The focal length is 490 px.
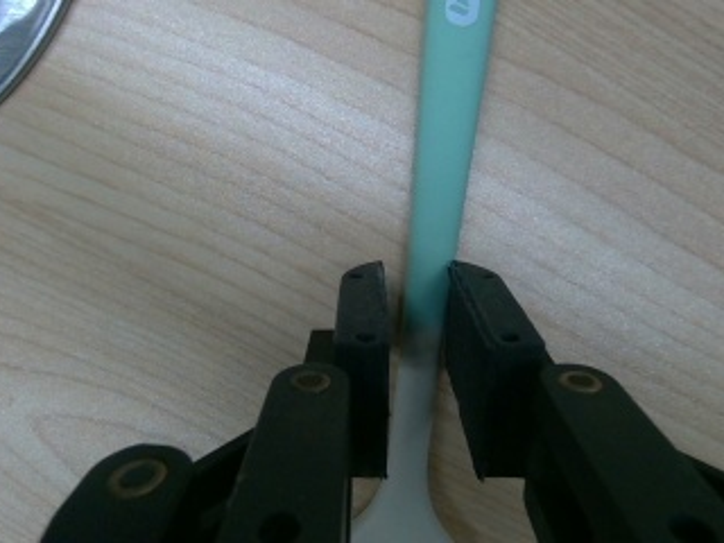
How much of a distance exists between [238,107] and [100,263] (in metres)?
0.05

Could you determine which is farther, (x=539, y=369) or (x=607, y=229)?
(x=607, y=229)

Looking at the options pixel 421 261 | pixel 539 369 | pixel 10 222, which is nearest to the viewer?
pixel 539 369

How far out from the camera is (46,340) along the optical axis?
0.12m

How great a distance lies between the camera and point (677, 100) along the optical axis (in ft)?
0.35

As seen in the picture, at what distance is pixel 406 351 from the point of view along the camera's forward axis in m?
0.10

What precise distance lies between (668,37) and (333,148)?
0.08m

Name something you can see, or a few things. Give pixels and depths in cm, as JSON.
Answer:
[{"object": "teal-handled utensil", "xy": [444, 159], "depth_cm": 10.6}]

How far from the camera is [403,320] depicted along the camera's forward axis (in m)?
0.10

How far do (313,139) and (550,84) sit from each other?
55 millimetres

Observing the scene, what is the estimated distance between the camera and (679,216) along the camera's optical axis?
109 millimetres

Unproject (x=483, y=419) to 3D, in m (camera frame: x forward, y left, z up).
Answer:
(0.075, -0.019, -0.023)

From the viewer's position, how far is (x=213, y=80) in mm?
112

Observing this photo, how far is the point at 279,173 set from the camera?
113 millimetres

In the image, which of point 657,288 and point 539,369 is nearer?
point 539,369

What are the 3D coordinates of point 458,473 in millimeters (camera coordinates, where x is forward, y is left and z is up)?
(107, -21, -45)

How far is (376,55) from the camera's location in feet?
0.36

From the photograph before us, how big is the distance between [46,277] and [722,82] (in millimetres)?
161
